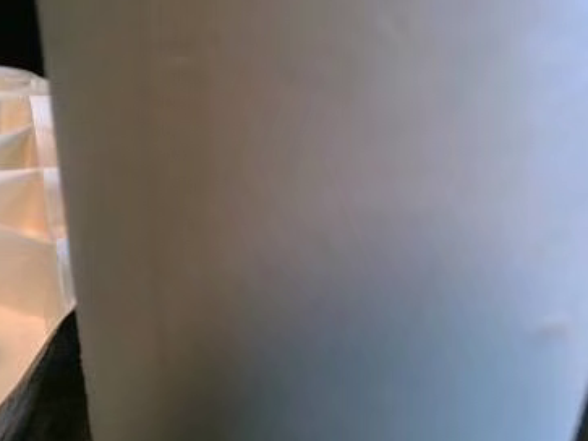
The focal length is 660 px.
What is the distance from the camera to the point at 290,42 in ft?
0.147

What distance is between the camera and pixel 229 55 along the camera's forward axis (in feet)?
0.149

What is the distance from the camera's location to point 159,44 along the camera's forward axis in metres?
0.046

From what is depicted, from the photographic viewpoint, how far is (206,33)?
1.77 inches

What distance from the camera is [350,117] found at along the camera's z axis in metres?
0.046

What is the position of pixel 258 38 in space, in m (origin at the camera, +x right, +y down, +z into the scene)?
(-0.002, -0.012, 0.045)

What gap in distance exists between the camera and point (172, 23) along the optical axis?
0.148ft

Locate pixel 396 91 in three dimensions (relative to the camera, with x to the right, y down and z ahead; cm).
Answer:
(0.7, -0.9, 4.6)

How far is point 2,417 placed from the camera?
2.52 inches

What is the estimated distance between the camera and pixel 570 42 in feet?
0.154

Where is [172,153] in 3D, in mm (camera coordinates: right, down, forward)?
(-9, -5, 48)

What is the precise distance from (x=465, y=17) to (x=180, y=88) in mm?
20

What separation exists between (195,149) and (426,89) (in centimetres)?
1.7

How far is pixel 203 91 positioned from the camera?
46 millimetres
